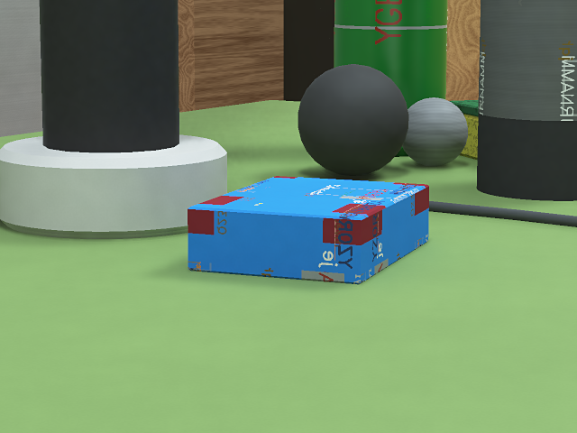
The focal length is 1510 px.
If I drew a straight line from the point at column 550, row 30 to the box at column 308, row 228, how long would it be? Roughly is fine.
roughly 236 mm
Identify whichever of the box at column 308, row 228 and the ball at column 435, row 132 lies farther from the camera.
the ball
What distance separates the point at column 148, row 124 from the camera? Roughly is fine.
roughly 664 mm
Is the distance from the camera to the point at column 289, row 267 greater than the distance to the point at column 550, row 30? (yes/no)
no
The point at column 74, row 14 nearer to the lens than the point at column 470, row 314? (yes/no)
no
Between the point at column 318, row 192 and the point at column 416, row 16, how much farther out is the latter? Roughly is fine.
roughly 290 mm
